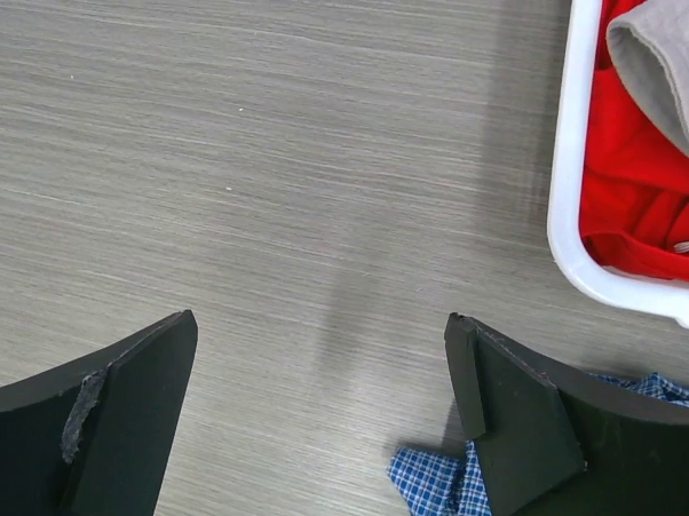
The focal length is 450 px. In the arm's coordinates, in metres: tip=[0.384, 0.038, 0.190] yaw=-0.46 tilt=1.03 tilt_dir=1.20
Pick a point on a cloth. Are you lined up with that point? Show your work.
Cloth: pixel (440, 486)
Where the gripper would land if it went straight down: (357, 336)
Gap right in the picture ≈ 0.053 m
Gap up in the picture ≈ -0.092 m
Picture right, in the arm's axes = (cos(yaw), sin(yaw)) = (cos(-0.46), sin(-0.46)) = (0.896, -0.444)
Picture up, in the arm's axes = (-sin(yaw), cos(yaw)) = (0.444, 0.896)
Move = gap right × picture right + gap up × picture up = 0.053 × (0.896, -0.444) + (-0.092) × (0.444, 0.896) = (0.007, -0.106) m
New position = tip + move = (0.384, 0.038) + (0.007, -0.106) = (0.391, -0.068) m
Length of the move = √(0.007² + (-0.106)²) = 0.106 m
Lined up (within 0.02 m)? 0.106 ≥ 0.02, so no
